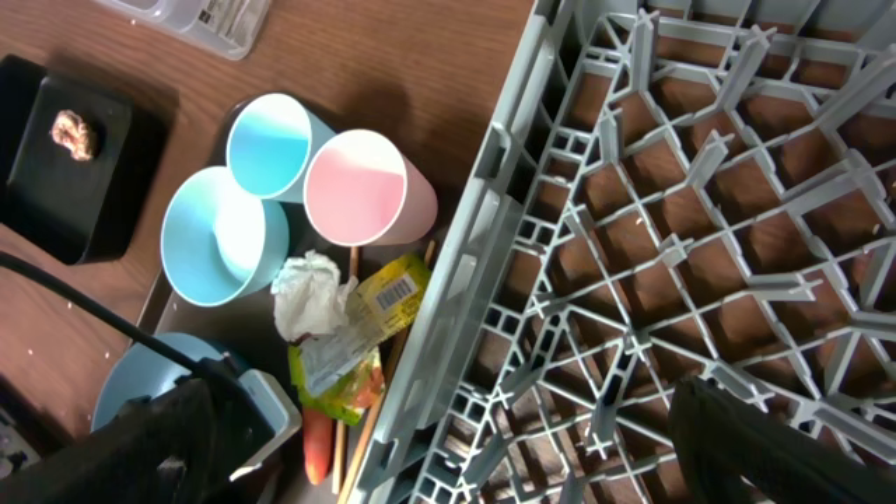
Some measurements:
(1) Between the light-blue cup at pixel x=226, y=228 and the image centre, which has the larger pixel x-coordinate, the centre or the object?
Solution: The centre.
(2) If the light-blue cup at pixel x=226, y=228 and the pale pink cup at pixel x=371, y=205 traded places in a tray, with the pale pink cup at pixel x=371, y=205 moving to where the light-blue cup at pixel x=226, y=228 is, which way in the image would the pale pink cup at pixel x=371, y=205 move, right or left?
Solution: Left.
